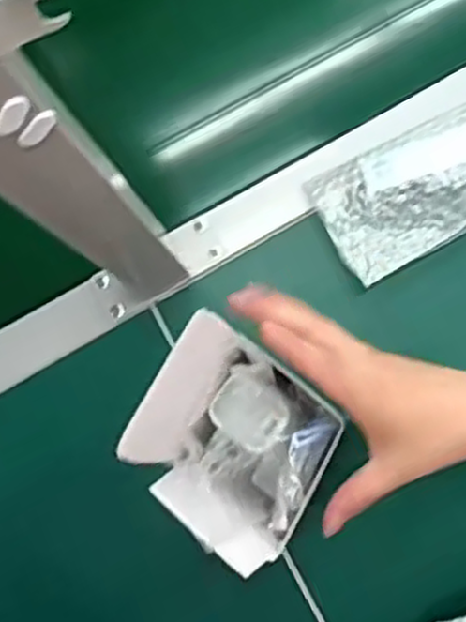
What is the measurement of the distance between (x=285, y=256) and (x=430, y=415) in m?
0.232

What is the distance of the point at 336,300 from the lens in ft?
1.975

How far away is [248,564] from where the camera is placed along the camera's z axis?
363mm

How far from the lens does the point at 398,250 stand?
514 millimetres

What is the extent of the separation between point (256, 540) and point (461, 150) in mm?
296

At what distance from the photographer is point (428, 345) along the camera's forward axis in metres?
0.590

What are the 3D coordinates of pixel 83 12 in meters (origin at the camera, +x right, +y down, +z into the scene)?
(-0.160, -0.321, 0.791)

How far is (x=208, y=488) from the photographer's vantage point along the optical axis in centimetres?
37.0

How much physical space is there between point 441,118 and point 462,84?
0.087 meters

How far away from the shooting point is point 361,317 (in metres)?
0.601

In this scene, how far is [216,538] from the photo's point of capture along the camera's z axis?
360 millimetres

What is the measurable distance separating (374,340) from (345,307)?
0.115ft

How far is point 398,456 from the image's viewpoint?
1.292 ft

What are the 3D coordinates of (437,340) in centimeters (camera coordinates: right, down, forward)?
(16.3, 2.3, 58.6)

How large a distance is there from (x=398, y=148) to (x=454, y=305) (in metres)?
0.136

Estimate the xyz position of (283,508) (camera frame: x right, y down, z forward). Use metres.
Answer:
(0.028, 0.101, 0.402)

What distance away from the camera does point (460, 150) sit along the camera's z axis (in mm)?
505
